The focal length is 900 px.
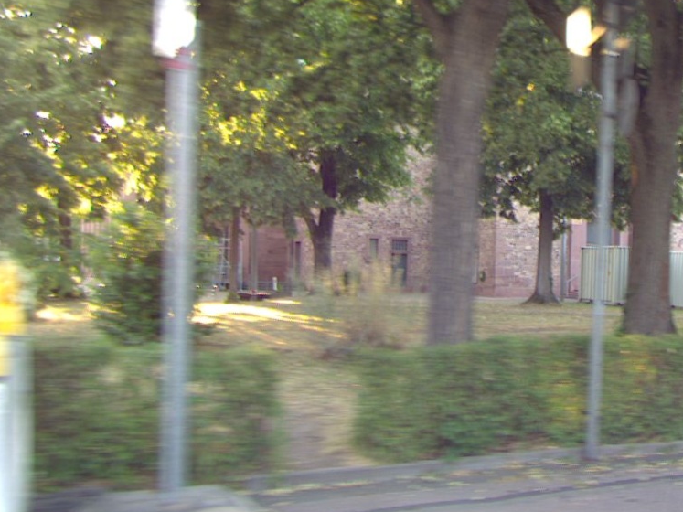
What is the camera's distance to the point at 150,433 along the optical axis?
607 cm

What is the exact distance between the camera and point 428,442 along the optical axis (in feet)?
22.4

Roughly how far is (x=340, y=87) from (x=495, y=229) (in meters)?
38.5

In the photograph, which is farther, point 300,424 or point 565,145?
point 565,145

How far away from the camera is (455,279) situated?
7.49 metres

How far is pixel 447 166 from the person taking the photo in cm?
734

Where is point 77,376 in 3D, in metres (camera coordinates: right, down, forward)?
(-1.58, 0.71, 5.76)

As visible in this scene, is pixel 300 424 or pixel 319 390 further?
pixel 319 390

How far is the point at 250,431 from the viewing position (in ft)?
20.7

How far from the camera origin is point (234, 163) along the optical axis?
31193 mm

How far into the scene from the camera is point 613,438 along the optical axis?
7126 millimetres

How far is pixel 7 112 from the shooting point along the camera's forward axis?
1866 cm

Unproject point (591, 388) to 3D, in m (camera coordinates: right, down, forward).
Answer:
(1.98, 1.00, 6.89)

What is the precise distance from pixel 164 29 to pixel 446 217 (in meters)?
3.34

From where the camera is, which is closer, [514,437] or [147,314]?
[514,437]

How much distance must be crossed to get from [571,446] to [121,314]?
328 inches

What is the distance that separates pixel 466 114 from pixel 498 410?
230 cm

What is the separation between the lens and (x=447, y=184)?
291 inches

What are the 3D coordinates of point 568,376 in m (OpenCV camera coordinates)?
(1.86, 0.94, 7.15)

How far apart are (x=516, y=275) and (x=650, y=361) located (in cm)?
4628

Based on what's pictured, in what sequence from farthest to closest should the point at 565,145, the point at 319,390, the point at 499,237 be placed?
the point at 499,237, the point at 565,145, the point at 319,390

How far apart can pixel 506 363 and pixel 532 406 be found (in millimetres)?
455

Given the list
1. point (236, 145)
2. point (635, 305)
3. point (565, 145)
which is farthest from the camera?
point (236, 145)
